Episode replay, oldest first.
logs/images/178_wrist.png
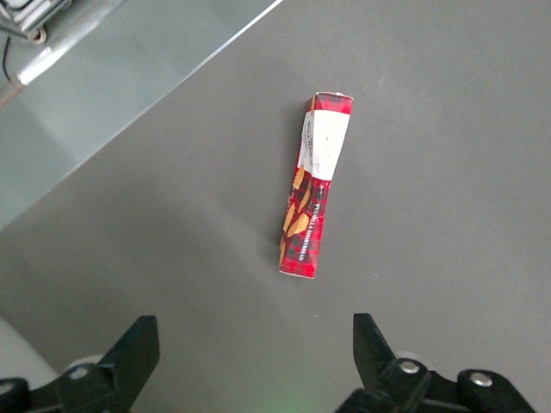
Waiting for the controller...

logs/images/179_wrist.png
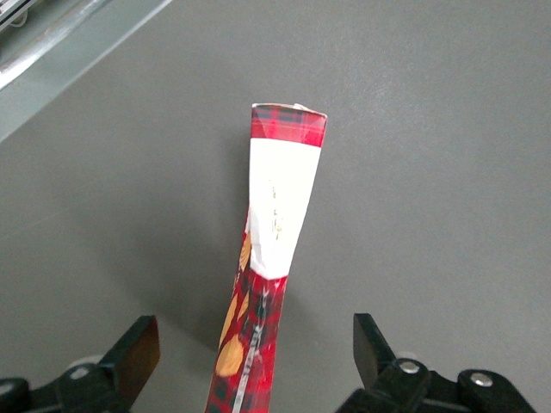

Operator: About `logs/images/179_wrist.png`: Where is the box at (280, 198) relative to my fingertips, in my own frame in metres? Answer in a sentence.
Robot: That's 0.013 metres right, 0.056 metres up and 0.021 metres forward.
